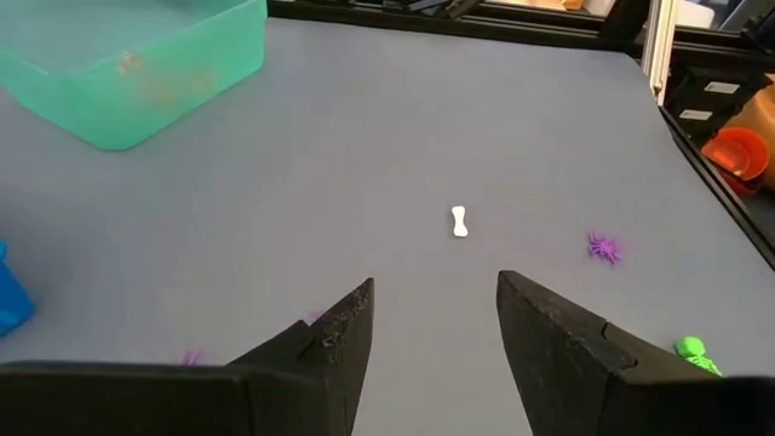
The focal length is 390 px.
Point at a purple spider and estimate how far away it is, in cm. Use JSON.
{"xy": [603, 246], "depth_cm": 28.6}
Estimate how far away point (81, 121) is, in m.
0.259
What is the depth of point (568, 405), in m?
0.068
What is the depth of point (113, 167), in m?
0.271
